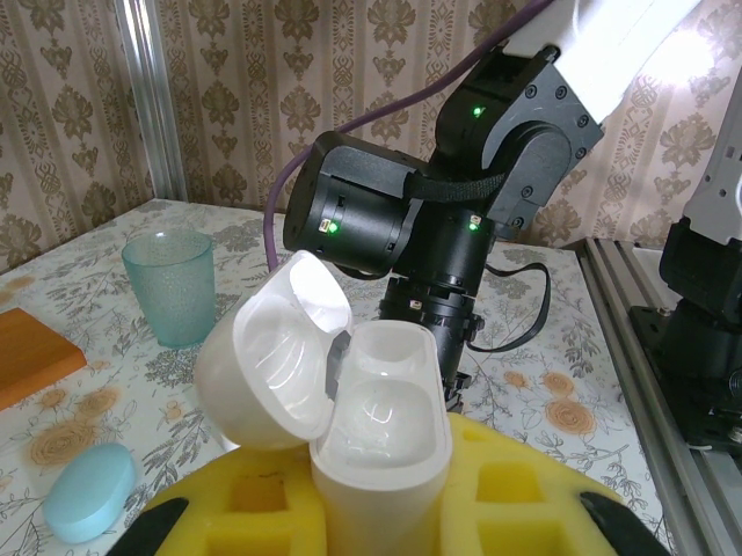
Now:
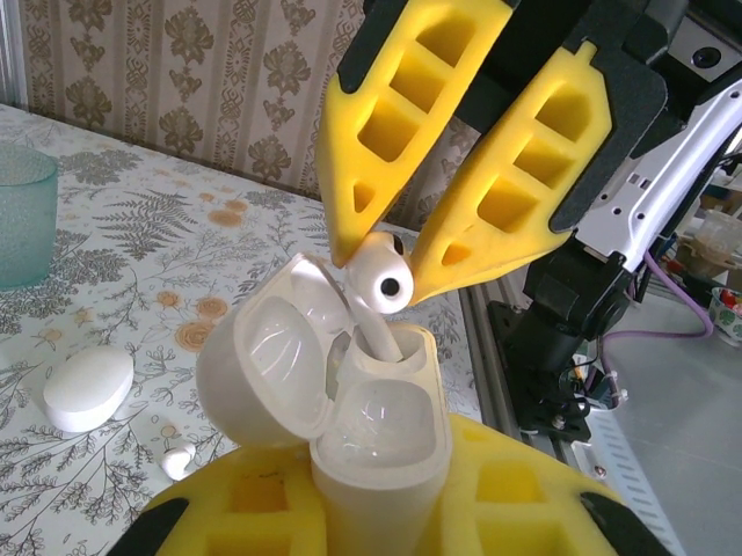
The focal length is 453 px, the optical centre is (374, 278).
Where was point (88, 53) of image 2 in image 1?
[225, 145]
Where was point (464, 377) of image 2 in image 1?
[610, 390]
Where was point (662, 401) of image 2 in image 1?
out of view
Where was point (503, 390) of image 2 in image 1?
[660, 403]
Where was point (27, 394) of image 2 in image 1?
[208, 431]
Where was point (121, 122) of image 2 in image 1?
[255, 195]
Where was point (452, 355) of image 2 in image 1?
[593, 368]
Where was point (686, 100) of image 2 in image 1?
moved
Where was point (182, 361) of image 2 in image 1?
hidden
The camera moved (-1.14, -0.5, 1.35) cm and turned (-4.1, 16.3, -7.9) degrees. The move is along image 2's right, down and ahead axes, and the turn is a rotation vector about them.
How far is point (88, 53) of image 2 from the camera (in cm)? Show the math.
Same point in image 1: (225, 145)
Lens distortion: small
Without the rotation = (225, 145) rotated by (4.1, -16.3, 7.9) degrees = (83, 53)
Disparity in x = 83 - 88 = -5 px, too small to triangulate
Depth by eye ≈ 64.6 cm
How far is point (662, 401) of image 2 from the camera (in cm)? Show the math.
Same point in image 1: out of view, so can't triangulate
Depth by eye ≈ 51.3 cm
